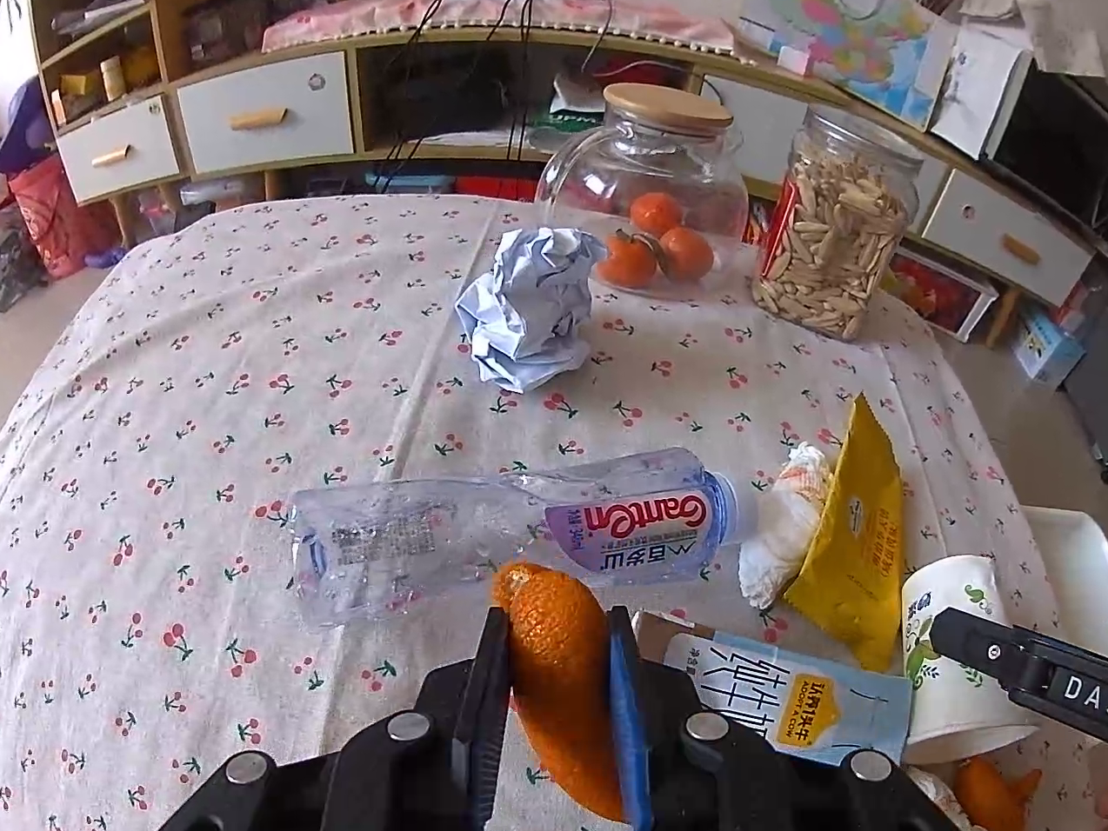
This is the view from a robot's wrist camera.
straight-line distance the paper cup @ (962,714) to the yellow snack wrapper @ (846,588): 0.077 m.
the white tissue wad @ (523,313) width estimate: 0.071 m.
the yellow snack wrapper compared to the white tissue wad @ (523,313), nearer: The yellow snack wrapper.
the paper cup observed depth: 0.148 m.
